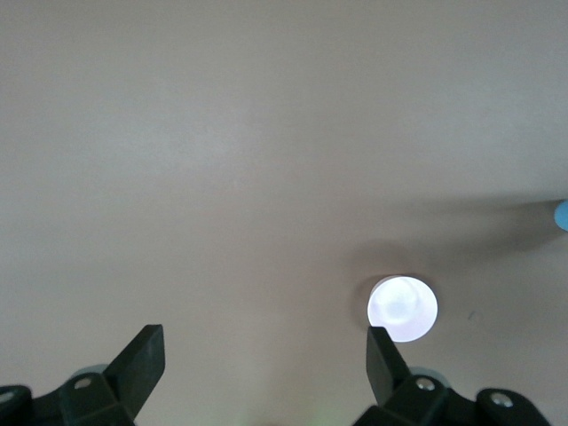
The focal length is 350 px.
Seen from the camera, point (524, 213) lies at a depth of 0.60 m.
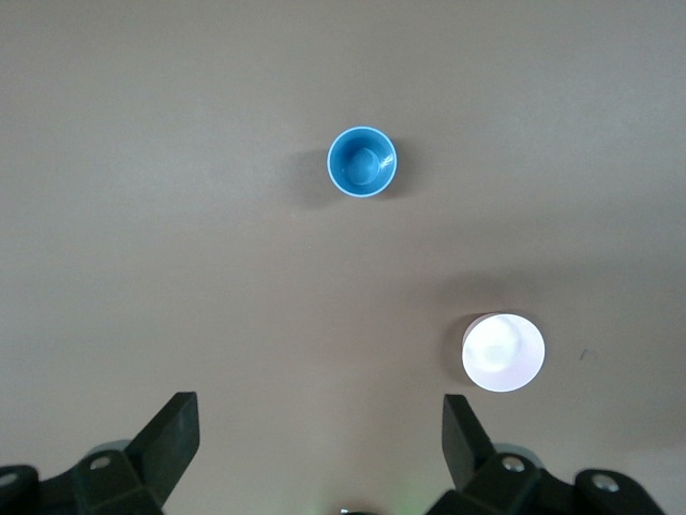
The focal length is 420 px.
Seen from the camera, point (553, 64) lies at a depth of 0.57 m.
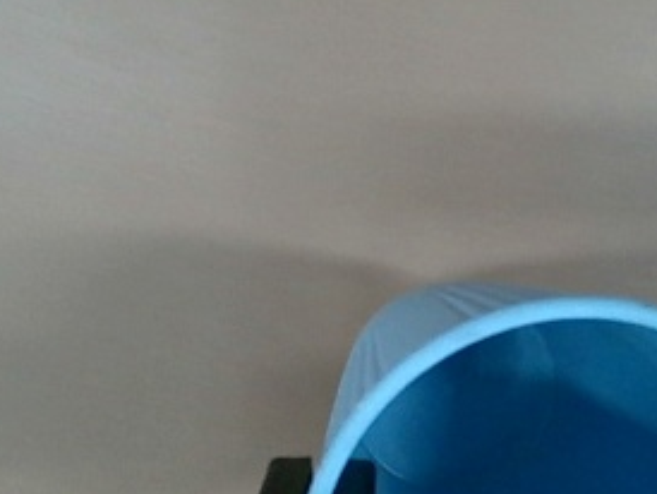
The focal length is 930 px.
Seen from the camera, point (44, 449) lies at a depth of 0.28 m.
